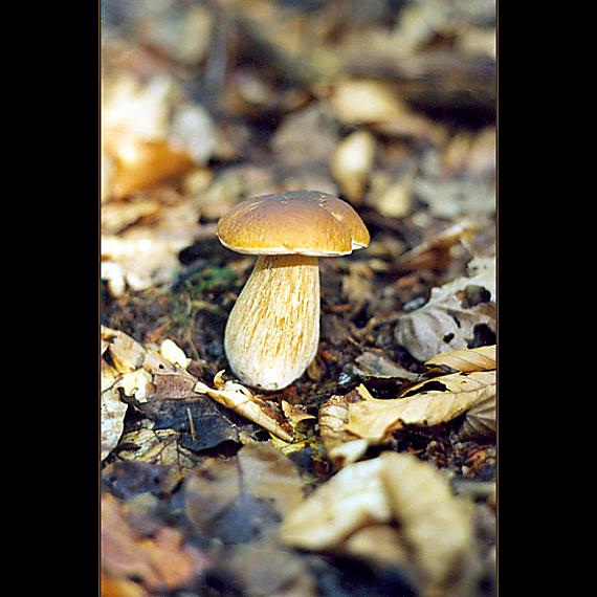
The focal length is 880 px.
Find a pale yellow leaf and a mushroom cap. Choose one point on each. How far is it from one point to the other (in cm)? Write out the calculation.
Pale yellow leaf: at (420, 405), depth ≈ 36.4 cm
Mushroom cap: at (293, 225), depth ≈ 37.8 cm
Difference in the image plane ≈ 9.2 cm
Depth difference = 37.8 - 36.4 = 1.4 cm
Straight-line distance = √(difference in the image plane² + depth difference²) = √(9.2² + 1.4²) = 9.3 cm
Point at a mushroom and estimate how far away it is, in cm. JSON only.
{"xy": [283, 279], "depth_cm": 42.5}
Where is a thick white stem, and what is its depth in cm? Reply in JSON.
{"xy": [275, 322], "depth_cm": 42.5}
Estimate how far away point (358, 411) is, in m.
0.37
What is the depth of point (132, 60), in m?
0.41
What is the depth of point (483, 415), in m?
0.37
